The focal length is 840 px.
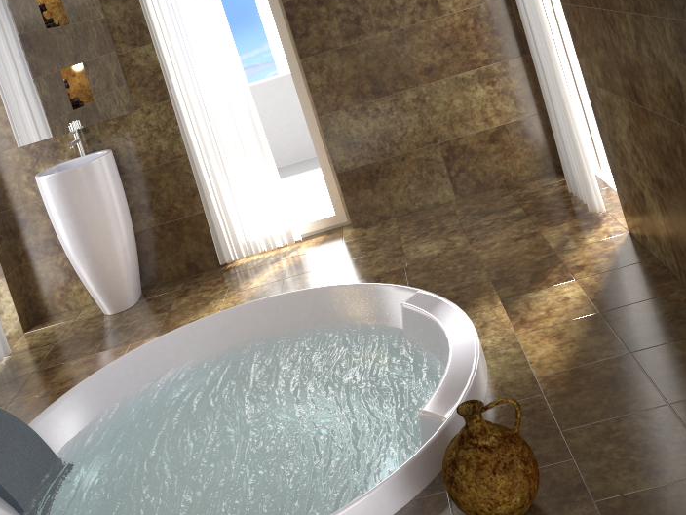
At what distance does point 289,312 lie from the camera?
3859 mm

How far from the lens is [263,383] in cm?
344

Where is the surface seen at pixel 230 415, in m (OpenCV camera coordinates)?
(-0.41, 0.55, 3.28)

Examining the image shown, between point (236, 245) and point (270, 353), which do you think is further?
point (236, 245)

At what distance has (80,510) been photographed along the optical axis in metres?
2.96

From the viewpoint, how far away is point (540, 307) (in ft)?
11.6

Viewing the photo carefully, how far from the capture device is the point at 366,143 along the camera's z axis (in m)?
5.04

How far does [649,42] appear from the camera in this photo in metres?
2.68

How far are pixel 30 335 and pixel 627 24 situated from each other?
3.86 m

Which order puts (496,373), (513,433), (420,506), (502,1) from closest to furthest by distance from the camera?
(513,433) < (420,506) < (496,373) < (502,1)

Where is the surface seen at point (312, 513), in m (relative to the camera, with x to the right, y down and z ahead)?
(-0.09, 0.69, 2.60)

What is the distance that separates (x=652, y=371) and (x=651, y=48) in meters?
1.01

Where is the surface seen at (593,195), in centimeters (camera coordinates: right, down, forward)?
(121, -31, 422)

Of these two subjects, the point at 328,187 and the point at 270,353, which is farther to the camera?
the point at 328,187

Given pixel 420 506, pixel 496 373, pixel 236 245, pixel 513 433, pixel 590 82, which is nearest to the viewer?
pixel 513 433

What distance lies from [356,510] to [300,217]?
368cm

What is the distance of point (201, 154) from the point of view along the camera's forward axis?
502 centimetres

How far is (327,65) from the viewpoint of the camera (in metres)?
4.88

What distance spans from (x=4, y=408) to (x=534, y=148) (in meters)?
3.16

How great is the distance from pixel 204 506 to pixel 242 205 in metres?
2.56

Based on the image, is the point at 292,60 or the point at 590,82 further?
the point at 292,60

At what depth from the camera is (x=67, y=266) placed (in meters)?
5.30

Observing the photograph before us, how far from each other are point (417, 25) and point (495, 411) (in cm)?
274
